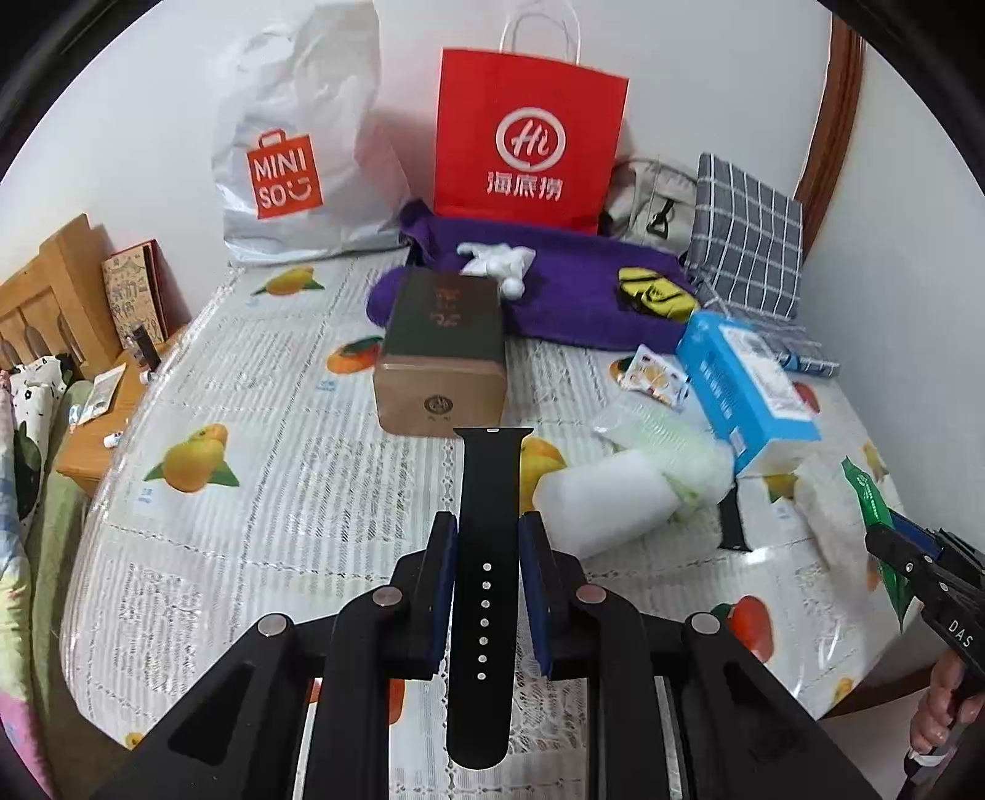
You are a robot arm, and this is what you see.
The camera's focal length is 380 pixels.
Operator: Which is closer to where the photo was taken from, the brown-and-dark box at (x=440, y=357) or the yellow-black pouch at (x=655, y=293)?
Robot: The brown-and-dark box
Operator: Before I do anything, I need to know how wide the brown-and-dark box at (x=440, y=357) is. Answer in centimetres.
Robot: 7.7 centimetres
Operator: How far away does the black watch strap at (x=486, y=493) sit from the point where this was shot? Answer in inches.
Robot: 4.7 inches
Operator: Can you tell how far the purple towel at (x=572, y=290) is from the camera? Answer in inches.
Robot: 16.0 inches
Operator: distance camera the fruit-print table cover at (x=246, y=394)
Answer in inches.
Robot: 10.3 inches
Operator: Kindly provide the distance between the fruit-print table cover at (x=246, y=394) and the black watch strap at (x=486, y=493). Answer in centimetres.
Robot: 24.6 centimetres
